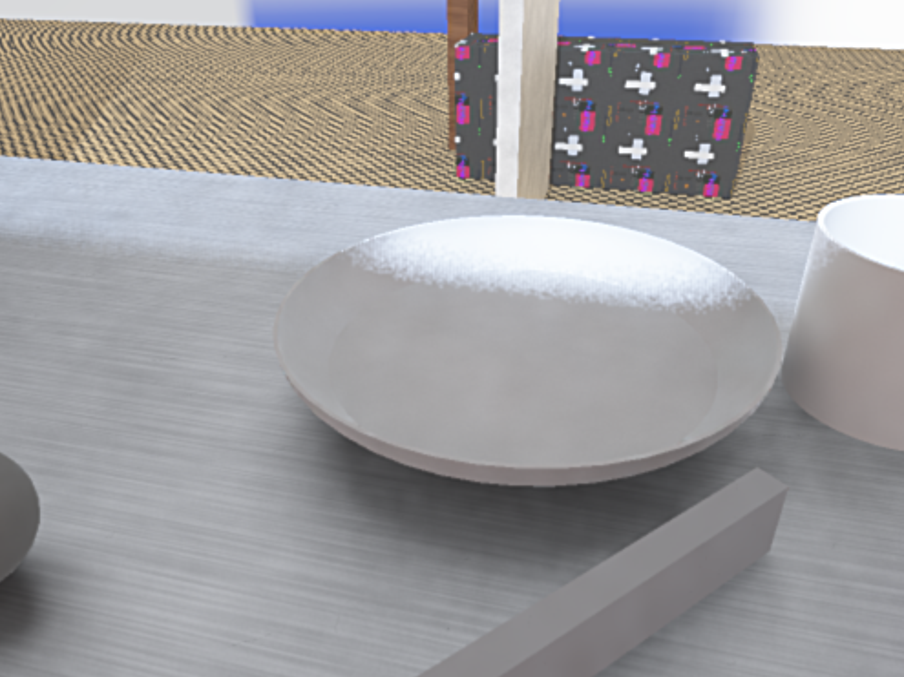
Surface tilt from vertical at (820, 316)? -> approx. 0°
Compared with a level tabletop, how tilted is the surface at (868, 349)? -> approx. 89°
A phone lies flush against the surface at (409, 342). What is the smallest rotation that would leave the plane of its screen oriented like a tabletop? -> approx. 0°
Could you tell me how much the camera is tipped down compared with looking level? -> approx. 31°
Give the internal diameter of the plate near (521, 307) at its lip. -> approx. 179 mm
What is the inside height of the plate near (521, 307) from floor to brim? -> approx. 19 mm
